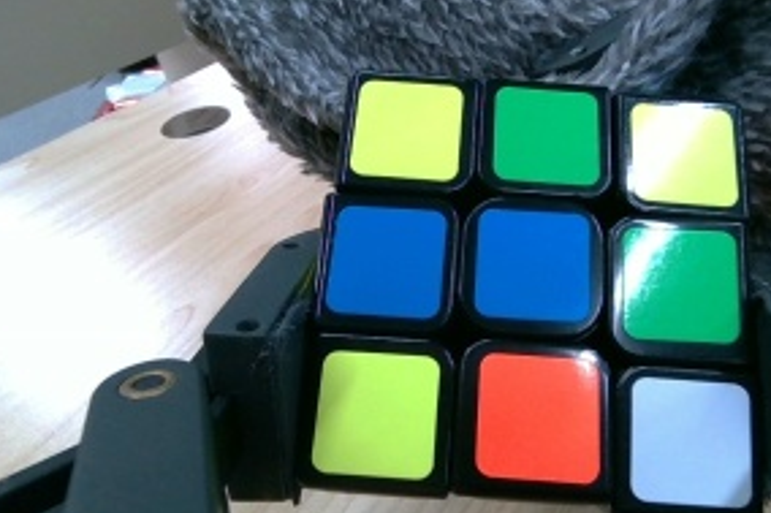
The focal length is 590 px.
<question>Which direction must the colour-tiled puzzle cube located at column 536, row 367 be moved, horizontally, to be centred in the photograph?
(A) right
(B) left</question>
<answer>(B) left</answer>
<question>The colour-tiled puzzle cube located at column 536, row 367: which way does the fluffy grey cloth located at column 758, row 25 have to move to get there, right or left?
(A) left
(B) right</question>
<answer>(A) left</answer>
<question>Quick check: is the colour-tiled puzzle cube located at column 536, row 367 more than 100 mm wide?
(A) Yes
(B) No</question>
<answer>(B) No</answer>
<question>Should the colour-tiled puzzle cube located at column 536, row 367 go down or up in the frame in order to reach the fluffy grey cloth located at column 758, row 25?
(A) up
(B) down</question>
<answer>(A) up</answer>
